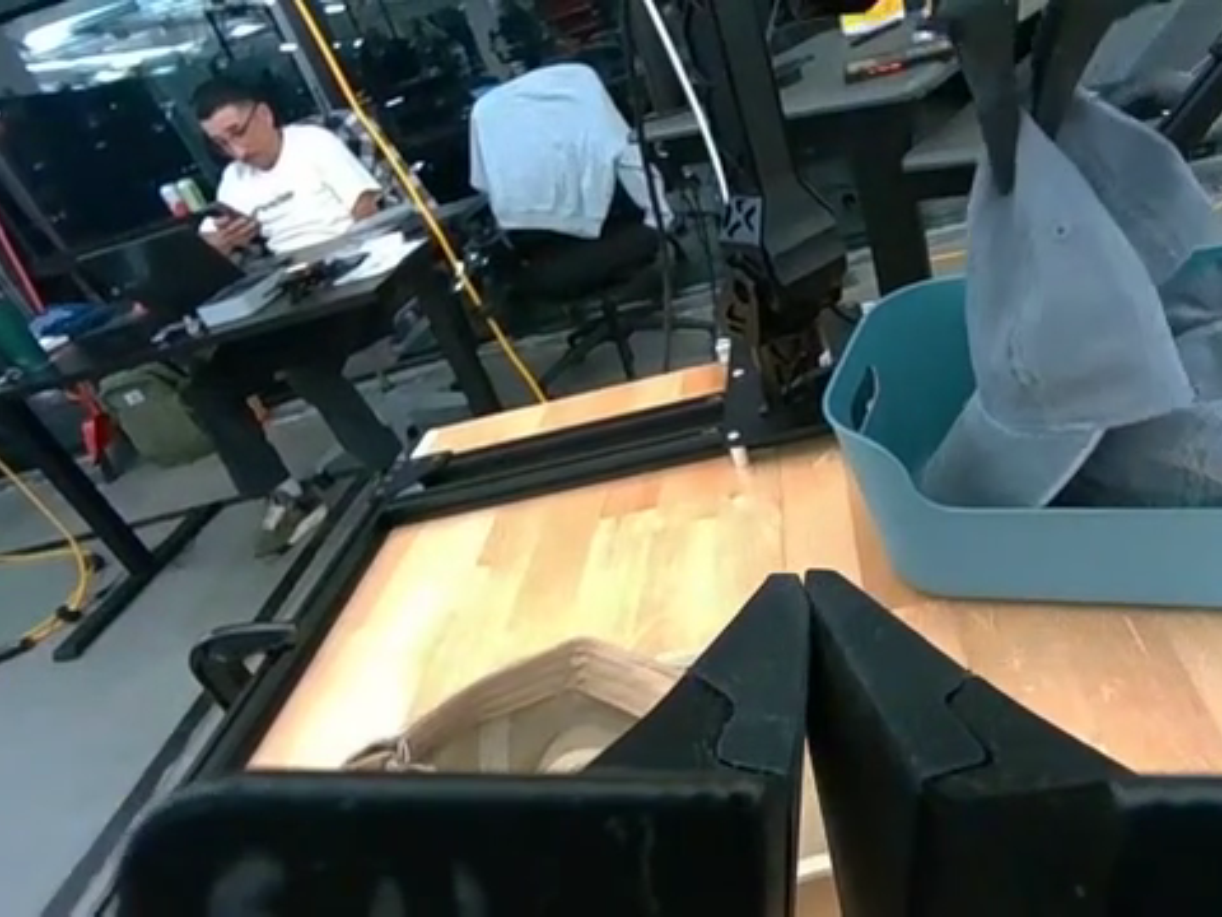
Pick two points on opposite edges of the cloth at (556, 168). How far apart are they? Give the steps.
True size ≈ 54.9 cm
Opposite edges: (531, 73), (574, 236)
Apparent size = sqrt((574 - 531)^2 + (236 - 73)^2) = 169 px
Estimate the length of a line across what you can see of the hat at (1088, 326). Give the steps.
True size ≈ 9.0 cm
Opposite edges: (966, 304), (1171, 341)
Apparent size = sqrt((1171 - 966)^2 + (341 - 304)^2) = 208 px
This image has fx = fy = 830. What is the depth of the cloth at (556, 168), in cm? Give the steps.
Depth = focal length * true size / apparent size = 830 * 54.9 / 169 = 269.6 cm
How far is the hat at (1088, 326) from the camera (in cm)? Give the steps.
Depth = focal length * true size / apparent size = 830 * 9.0 / 208 = 35.9 cm
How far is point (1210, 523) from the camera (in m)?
0.356
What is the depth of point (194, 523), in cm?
286.3
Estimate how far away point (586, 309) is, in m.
3.077
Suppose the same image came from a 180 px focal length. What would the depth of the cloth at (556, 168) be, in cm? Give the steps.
Depth = focal length * true size / apparent size = 180 * 54.9 / 169 = 58.5 cm
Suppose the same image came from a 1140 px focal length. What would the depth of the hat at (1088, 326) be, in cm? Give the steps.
Depth = focal length * true size / apparent size = 1140 * 9.0 / 208 = 49.3 cm
